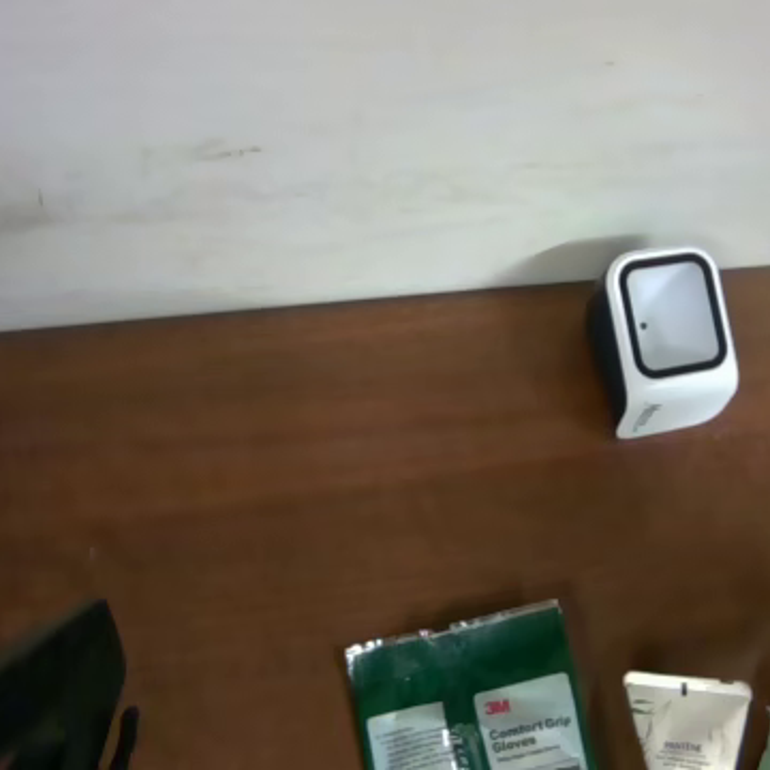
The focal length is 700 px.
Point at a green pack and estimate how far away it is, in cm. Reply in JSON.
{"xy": [467, 696], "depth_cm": 43.6}
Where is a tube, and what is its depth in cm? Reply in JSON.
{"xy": [685, 717], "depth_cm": 42.7}
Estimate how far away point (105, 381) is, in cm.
51.0
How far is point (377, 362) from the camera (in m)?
0.543
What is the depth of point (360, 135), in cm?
39.4
